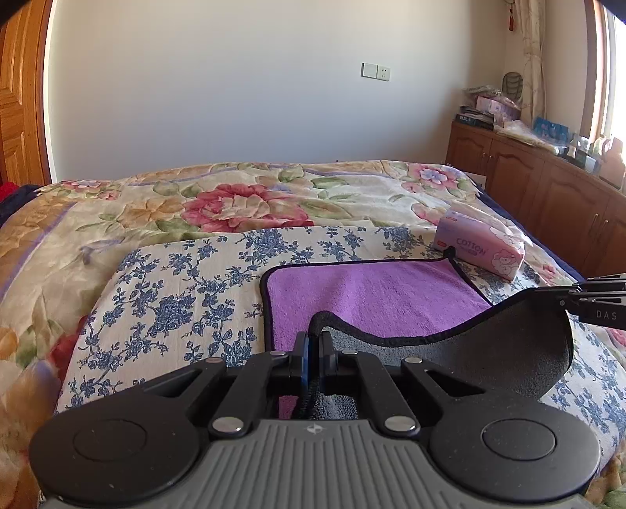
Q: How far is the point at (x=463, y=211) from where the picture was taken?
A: 40 cm.
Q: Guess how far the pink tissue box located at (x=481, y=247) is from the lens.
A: It's roughly 40 cm from the lens.
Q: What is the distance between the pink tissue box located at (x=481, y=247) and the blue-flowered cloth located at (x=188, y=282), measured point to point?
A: I get 42 cm.
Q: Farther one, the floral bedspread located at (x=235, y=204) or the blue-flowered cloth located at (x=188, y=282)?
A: That's the floral bedspread.
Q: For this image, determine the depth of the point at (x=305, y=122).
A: Estimated at 140 cm.
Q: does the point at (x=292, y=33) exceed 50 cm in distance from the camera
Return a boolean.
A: true
